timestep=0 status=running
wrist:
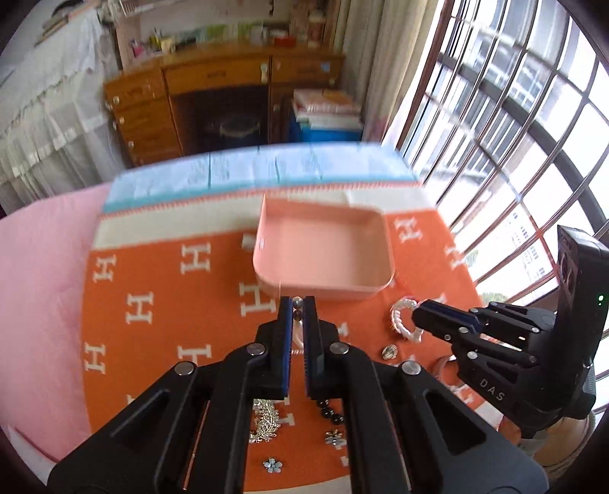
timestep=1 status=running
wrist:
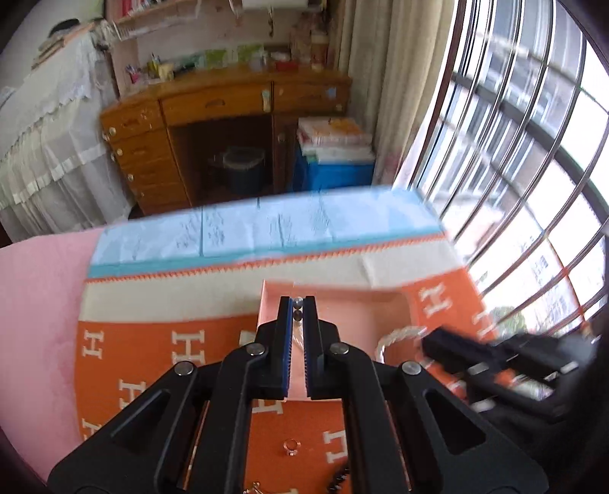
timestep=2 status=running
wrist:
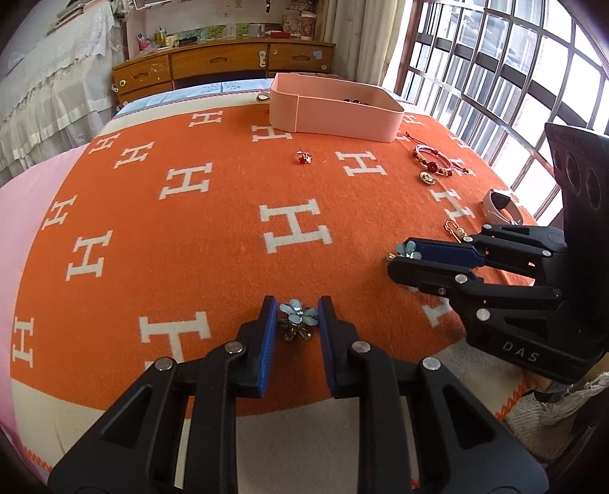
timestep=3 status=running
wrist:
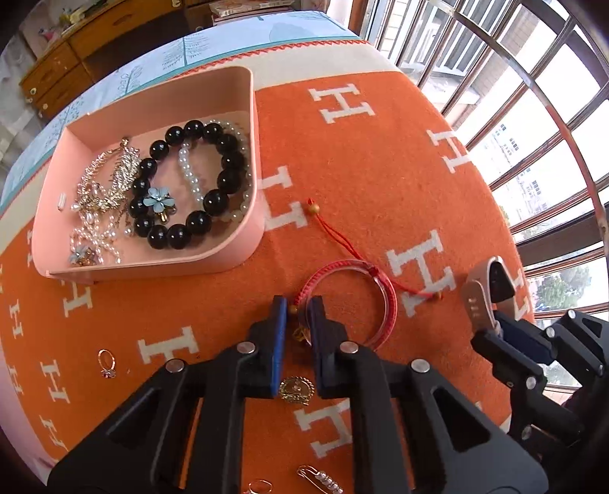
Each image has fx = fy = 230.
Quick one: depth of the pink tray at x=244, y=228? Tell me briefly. Looks like 93 millimeters.
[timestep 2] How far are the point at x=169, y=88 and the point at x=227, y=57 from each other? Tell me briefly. It's about 341 millimeters.
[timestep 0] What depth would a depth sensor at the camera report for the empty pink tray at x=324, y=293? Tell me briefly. 275 millimeters or so.
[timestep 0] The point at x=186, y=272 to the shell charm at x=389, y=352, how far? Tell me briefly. Looks like 296 millimeters.
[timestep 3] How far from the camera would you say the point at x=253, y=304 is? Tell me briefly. Somewhere near 128 millimeters.
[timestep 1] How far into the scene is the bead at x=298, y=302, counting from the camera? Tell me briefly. About 123 millimeters.
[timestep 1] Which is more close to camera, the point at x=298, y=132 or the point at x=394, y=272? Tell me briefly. The closer one is the point at x=394, y=272.
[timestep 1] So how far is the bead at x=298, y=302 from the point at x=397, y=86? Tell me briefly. 729 millimeters
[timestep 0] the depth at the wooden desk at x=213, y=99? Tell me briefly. It's about 1162 millimeters away.
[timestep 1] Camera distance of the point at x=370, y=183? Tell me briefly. 889 millimeters from the camera.
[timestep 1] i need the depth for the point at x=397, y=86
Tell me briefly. It's about 558 millimeters away.
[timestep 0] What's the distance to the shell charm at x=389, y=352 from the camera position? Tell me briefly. Roughly 262 millimeters from the viewpoint.
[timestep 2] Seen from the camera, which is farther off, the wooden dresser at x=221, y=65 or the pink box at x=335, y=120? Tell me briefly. The wooden dresser is farther.
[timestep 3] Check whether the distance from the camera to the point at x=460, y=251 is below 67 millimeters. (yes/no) no
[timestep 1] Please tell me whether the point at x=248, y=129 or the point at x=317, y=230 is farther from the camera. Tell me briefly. The point at x=248, y=129 is more distant.
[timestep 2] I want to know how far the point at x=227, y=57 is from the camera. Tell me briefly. Roughly 856 millimeters from the viewpoint.
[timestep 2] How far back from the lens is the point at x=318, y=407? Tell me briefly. Looks like 96 millimeters.
